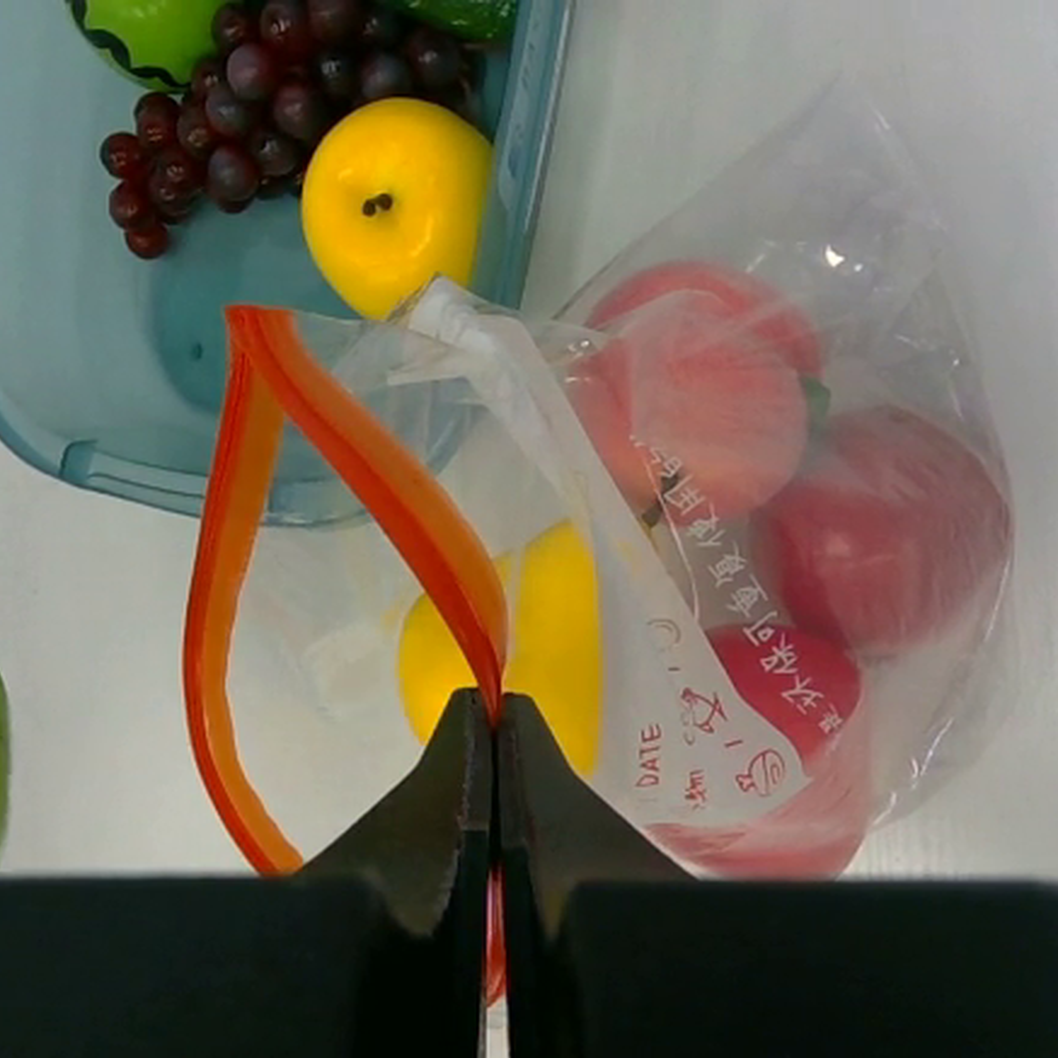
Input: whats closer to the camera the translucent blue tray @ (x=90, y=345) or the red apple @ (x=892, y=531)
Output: The red apple
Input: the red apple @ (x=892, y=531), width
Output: 0.068 meters
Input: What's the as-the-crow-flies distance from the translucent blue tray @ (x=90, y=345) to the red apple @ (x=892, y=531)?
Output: 0.355 meters
